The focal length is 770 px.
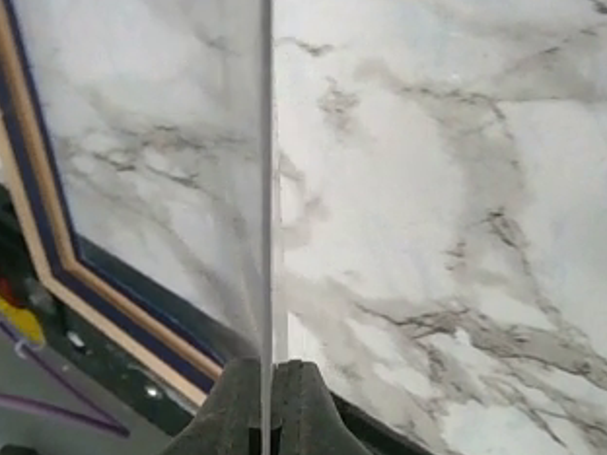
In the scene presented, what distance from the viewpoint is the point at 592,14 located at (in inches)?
6.49

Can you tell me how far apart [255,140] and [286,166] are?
0.054ft

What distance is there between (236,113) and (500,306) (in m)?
0.11

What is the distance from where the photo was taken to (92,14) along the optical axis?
0.29 metres

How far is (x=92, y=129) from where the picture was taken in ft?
1.12

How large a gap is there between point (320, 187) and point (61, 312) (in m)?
0.30

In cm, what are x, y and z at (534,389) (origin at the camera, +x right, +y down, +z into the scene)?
(7.3, 5.2, 23.9)

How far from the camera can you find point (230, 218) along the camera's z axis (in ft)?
1.00

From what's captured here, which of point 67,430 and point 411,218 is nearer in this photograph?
point 411,218

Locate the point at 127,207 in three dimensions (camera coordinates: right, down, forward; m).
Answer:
(-0.083, -0.009, 0.360)

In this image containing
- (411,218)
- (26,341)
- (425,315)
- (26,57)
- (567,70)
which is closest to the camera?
(567,70)

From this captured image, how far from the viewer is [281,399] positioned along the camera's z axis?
0.11 meters

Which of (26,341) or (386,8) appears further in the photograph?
(26,341)

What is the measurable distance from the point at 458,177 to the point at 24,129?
0.23 metres

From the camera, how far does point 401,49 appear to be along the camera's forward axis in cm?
20.4

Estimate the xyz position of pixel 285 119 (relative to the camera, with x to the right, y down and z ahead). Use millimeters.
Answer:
(-6, -35, 250)

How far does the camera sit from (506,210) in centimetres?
20.8

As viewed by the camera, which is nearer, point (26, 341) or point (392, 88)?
point (392, 88)

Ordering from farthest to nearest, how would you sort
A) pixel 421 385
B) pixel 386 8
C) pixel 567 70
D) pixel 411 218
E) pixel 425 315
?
pixel 421 385, pixel 425 315, pixel 411 218, pixel 386 8, pixel 567 70

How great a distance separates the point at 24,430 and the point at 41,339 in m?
0.29

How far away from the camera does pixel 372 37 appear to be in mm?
208

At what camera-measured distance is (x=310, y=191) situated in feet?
0.86

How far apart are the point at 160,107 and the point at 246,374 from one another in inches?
7.35
